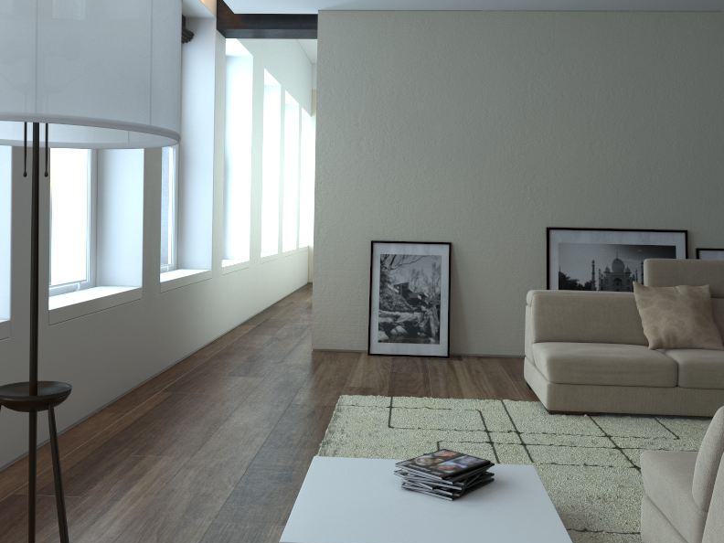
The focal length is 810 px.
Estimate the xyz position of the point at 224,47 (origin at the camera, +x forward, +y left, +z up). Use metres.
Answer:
(7.71, 1.32, 2.16)

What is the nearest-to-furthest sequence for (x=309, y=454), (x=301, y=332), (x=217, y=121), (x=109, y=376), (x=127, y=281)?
1. (x=309, y=454)
2. (x=109, y=376)
3. (x=127, y=281)
4. (x=217, y=121)
5. (x=301, y=332)

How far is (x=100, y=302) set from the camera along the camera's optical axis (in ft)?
15.7

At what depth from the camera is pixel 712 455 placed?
7.38ft

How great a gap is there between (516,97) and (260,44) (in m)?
3.78

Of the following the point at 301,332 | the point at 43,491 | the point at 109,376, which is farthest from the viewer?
the point at 301,332

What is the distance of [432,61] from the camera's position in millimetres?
6990

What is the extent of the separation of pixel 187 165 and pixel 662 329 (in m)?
4.40

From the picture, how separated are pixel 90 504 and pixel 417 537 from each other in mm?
1466

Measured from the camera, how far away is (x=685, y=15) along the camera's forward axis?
6842 mm

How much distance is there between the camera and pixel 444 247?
23.2 ft

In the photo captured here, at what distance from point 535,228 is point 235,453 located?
389 centimetres

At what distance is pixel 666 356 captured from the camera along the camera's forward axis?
494 cm

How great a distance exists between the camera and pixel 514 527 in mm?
2655

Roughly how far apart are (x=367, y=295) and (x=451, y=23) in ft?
8.13

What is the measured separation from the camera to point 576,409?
16.1ft

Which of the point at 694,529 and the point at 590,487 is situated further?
the point at 590,487

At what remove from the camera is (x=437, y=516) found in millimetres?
2743

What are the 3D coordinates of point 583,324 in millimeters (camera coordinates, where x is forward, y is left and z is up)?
(5403, -1467, -346)

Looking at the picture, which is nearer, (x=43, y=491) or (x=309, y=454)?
(x=43, y=491)

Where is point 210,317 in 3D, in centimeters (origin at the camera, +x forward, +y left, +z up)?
(751, 140, -43)

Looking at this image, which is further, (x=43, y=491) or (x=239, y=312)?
(x=239, y=312)

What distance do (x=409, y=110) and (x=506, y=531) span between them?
4940 mm
